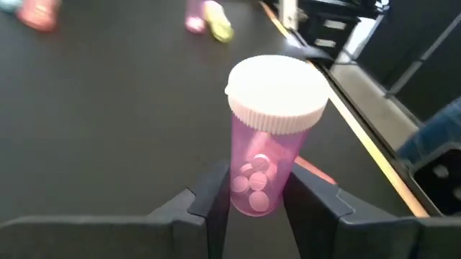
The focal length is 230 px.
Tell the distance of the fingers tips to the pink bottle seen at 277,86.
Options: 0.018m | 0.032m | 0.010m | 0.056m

0.056m

